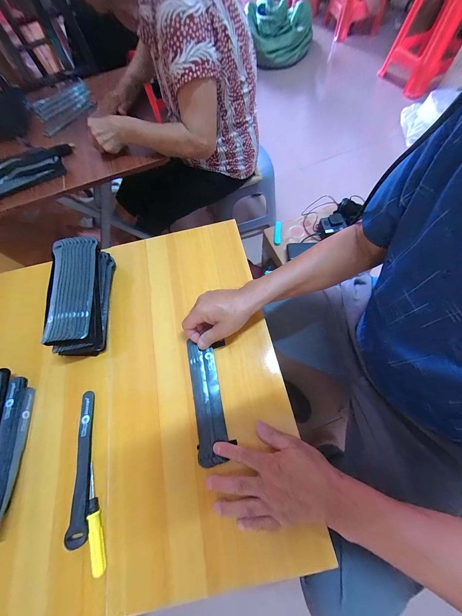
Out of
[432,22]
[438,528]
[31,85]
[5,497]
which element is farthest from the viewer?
[432,22]

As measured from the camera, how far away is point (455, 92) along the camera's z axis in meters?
1.173

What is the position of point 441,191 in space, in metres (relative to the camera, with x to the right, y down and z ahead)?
(0.206, -0.114, 0.217)

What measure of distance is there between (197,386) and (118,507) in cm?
19.7

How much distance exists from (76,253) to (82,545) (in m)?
0.452

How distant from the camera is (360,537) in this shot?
248mm

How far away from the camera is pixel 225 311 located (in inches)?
13.91

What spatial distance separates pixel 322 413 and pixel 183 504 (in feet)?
1.993

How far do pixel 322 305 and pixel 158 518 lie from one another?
0.507 m

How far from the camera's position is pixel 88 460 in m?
0.344

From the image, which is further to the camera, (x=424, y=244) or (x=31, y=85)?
(x=31, y=85)

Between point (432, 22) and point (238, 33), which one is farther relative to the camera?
point (432, 22)

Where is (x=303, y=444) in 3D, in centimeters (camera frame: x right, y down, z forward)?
(10.2, 19.2, 31.2)

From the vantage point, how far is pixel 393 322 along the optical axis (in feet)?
1.022

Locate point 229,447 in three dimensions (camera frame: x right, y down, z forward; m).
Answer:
(-0.002, 0.204, 0.325)

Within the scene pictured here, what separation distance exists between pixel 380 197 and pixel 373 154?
5.441 ft

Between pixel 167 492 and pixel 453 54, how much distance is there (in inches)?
97.97

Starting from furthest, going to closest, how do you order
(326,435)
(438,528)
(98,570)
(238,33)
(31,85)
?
(31,85) → (326,435) → (238,33) → (98,570) → (438,528)

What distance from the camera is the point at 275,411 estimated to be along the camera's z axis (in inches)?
14.33

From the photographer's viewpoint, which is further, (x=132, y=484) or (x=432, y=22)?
(x=432, y=22)

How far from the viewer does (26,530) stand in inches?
12.40

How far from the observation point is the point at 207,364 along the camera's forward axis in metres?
0.391

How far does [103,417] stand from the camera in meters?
0.372
